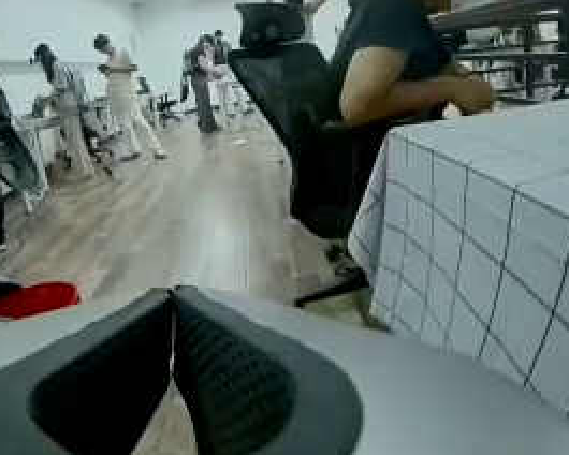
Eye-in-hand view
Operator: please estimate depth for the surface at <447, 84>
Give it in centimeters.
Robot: 68 centimeters
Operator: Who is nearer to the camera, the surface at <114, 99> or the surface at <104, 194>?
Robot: The surface at <104, 194>
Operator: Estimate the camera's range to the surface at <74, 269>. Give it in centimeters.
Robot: 148 centimeters
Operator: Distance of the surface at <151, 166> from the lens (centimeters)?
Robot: 318 centimeters
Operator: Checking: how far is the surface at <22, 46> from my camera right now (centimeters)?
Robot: 238 centimeters
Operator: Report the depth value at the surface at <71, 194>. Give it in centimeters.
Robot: 256 centimeters
